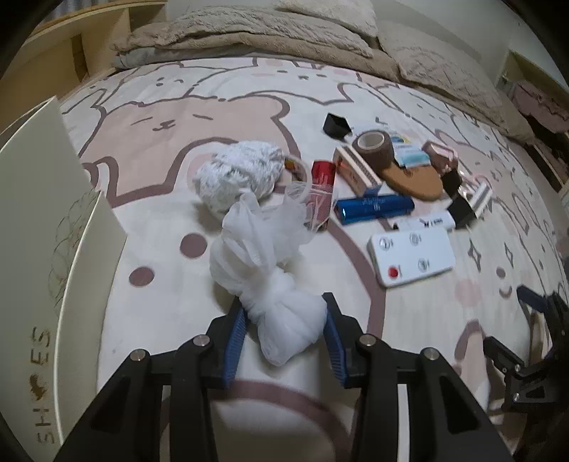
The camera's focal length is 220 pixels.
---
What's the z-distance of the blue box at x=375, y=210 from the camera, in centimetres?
16.8
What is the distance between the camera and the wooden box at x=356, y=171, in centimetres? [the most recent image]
17.6
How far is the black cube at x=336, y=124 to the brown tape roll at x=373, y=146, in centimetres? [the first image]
6.2
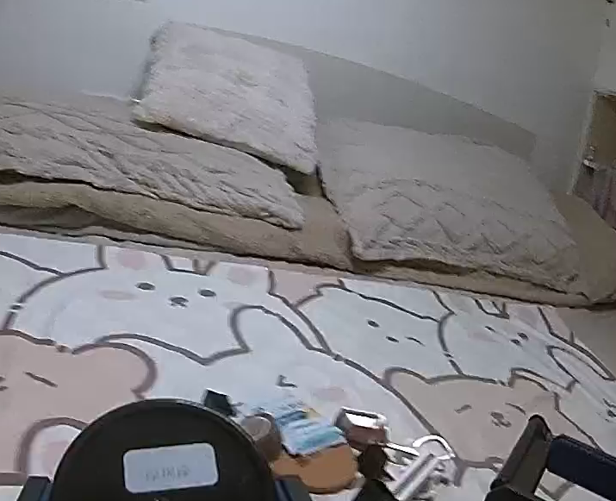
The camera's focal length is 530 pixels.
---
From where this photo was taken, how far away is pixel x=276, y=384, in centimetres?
57.0
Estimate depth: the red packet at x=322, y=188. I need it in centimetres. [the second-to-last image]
16.7
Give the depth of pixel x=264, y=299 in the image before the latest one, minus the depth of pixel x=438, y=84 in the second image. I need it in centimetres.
-134.8
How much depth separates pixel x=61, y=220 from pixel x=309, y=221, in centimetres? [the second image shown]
19.3
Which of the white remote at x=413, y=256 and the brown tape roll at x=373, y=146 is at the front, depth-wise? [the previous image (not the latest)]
white remote
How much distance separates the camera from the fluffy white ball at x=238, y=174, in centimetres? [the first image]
13.2
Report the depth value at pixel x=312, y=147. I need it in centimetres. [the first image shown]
22.3
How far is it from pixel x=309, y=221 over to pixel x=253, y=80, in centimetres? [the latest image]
33.0
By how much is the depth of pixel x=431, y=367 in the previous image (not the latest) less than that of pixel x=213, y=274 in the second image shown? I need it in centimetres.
75.6
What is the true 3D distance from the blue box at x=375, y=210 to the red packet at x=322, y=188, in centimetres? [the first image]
4.8
